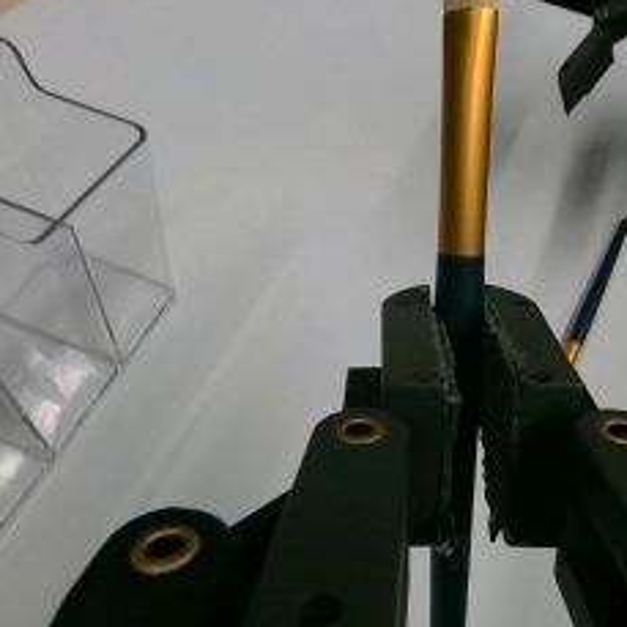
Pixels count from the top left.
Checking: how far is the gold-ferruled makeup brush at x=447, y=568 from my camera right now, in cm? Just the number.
9.9

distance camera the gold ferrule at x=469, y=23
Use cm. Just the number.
8.7

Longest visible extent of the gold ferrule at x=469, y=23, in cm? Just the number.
3.6

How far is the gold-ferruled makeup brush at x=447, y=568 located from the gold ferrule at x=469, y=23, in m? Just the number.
0.086

